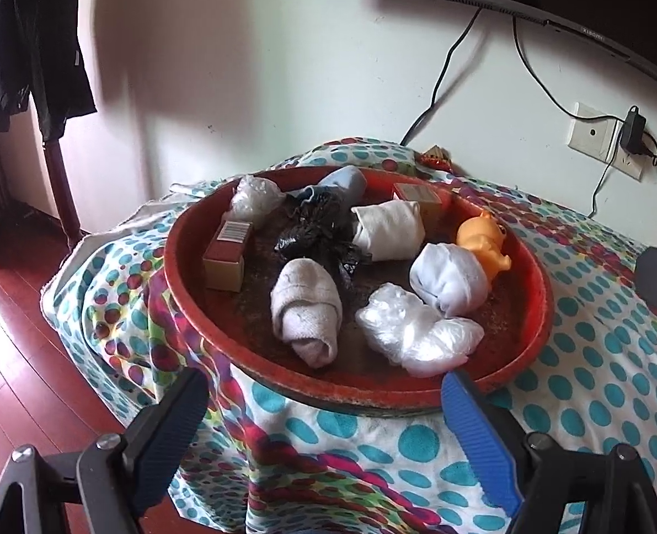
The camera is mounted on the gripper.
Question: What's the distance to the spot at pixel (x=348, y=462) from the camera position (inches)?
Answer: 8.6 in or so.

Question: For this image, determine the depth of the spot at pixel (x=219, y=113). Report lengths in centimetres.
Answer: Estimated at 70.7 cm.

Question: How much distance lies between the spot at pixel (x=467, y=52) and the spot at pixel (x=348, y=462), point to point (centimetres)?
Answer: Estimated: 61.0 cm.

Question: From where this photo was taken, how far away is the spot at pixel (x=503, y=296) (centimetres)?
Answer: It's roughly 28.9 cm from the lens.

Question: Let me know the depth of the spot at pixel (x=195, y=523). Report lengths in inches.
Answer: It's about 21.6 in away.

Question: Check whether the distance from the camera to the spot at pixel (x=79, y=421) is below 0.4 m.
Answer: No.

